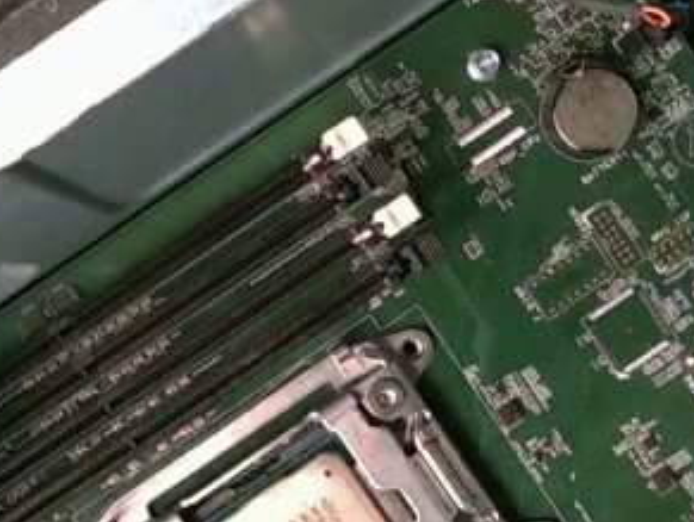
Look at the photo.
**How far is the point at column 368, row 241 from me, looking through this camera?**
Its depth is about 8.7 inches.

**depth of the point at column 180, row 387**
The camera is 8.7 inches from the point at column 180, row 387.

**Quick one: depth of the point at column 160, row 356?**
The point at column 160, row 356 sits about 8.7 inches away.

**Work out how far the point at column 680, row 51 is from the camera's viewpoint.**
The camera is 9.2 inches from the point at column 680, row 51.

**How far are the point at column 392, row 344 and the point at column 680, row 51 from each other?**
Best guess: 3.9 inches.

**The point at column 125, row 444 — depth?**
Looks like 8.6 inches.

